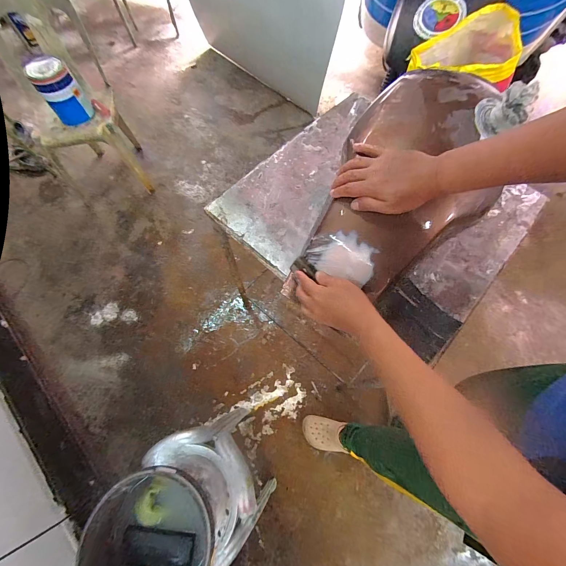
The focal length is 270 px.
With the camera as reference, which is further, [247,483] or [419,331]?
[247,483]

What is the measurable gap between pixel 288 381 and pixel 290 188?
0.825m

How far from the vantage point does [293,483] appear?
1.023 metres

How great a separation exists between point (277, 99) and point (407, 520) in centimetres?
224.7

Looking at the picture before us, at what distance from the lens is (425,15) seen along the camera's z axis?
1.113m

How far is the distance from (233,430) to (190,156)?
151.9 cm

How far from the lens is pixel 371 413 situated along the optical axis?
110.2 centimetres

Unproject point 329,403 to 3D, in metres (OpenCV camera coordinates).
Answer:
(0.194, 0.504, 1.131)

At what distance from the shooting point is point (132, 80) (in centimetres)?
185.5

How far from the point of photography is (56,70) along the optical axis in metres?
1.119

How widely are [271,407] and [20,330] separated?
1.239 m

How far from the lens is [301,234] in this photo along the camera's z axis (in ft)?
2.037

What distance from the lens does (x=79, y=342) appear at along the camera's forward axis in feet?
4.085

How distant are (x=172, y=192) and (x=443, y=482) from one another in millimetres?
1642

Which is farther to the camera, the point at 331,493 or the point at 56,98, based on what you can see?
the point at 56,98

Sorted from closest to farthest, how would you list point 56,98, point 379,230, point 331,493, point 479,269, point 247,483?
1. point 379,230
2. point 479,269
3. point 247,483
4. point 331,493
5. point 56,98

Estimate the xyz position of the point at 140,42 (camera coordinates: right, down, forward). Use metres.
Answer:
(-1.048, -1.778, 1.998)

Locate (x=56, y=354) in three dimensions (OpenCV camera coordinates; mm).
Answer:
(-1025, 326, 1228)

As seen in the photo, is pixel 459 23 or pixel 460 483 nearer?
pixel 460 483

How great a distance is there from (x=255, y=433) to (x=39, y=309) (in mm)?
1204

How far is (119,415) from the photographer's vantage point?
1.127m

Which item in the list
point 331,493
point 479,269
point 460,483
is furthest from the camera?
point 331,493

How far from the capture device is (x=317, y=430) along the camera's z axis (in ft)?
3.439
